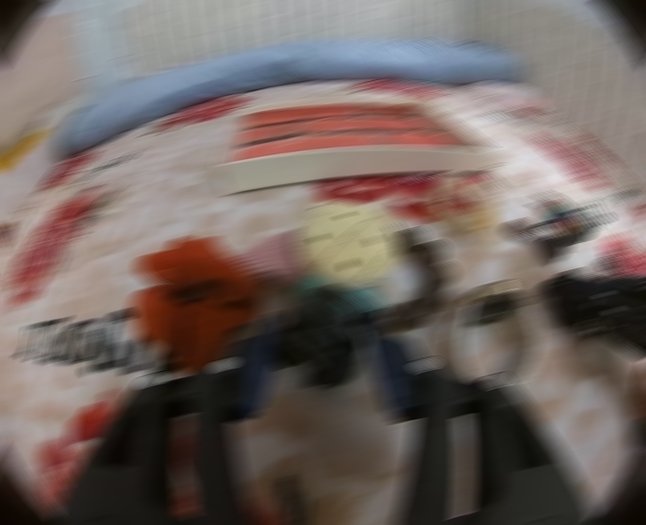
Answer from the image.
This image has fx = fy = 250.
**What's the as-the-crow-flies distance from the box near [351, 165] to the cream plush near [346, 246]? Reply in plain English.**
The real-world distance between the box near [351, 165] and the cream plush near [346, 246] is approximately 142 mm.

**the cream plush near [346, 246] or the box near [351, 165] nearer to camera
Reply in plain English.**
When the cream plush near [346, 246] and the box near [351, 165] are compared by distance to the camera, the closer is the cream plush.

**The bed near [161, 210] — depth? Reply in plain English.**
The distance between the lens and the bed near [161, 210] is 232 mm.

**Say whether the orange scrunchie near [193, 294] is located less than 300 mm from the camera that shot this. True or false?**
true

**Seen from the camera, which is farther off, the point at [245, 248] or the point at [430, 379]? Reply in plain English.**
Of the point at [245, 248] and the point at [430, 379], the one farther from the camera is the point at [245, 248].

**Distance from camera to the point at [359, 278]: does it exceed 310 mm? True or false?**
false

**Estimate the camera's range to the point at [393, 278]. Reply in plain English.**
From the viewpoint of this photo, the point at [393, 278] is 171 mm away.

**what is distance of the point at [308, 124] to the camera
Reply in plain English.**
The point at [308, 124] has a depth from the camera of 375 mm.

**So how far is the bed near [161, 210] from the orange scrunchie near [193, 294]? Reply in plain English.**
Taking depth into account, the bed near [161, 210] and the orange scrunchie near [193, 294] are 166 mm apart.

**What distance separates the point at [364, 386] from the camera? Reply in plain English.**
The distance from the camera to the point at [364, 386] comes out to 121 mm.

